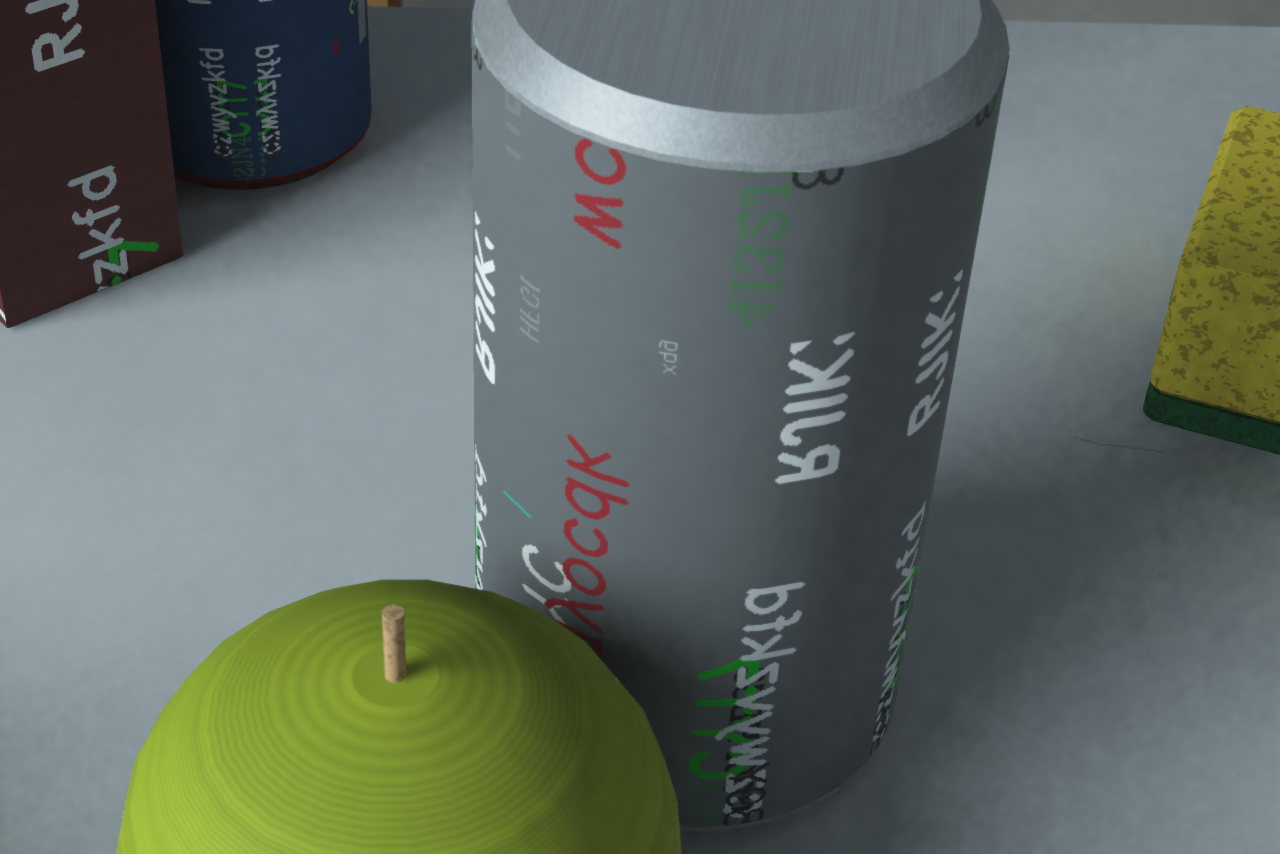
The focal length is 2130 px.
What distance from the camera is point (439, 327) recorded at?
1.333 ft

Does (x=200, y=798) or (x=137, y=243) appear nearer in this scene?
(x=200, y=798)

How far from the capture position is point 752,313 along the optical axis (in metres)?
0.250

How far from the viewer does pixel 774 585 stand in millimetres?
279

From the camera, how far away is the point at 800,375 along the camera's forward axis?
25.7cm

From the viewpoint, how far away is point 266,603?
34.7 cm

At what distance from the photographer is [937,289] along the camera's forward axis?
262mm

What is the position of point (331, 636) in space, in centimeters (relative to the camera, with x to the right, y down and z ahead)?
(-3.7, 2.5, 25.3)

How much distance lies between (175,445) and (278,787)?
5.85 inches

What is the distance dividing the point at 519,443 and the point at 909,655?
0.095 metres

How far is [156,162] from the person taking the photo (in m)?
0.403

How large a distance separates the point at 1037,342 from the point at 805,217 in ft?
0.588

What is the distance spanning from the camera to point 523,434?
27.7 centimetres

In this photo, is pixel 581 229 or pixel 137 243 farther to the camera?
pixel 137 243

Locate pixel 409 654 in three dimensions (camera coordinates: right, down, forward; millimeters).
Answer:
(-27, 27, 250)

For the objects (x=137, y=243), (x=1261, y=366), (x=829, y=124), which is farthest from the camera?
(x=137, y=243)

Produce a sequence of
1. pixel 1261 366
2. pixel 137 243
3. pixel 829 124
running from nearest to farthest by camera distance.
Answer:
pixel 829 124, pixel 1261 366, pixel 137 243

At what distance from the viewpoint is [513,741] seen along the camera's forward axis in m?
0.244

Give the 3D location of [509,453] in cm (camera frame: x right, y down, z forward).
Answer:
(-1.7, 0.4, 28.2)

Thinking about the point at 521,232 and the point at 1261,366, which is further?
the point at 1261,366

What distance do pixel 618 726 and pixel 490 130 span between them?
2.89 inches

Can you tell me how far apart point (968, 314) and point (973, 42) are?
169 millimetres

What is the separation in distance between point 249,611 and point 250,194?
0.123 metres
